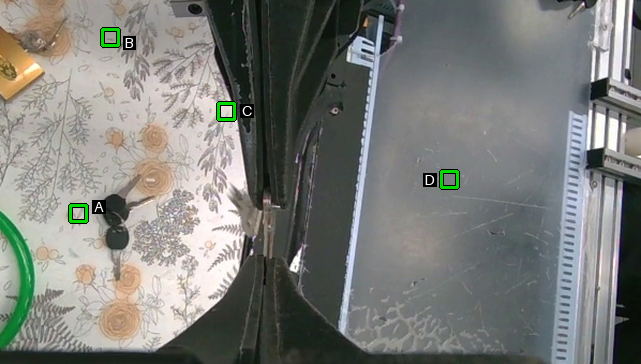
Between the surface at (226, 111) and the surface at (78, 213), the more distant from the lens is the surface at (226, 111).
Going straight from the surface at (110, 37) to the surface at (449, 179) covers 44 centimeters.
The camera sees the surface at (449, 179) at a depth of 63 centimeters.
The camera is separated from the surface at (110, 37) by 46 centimeters.
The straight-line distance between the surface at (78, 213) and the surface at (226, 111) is 19 centimeters.
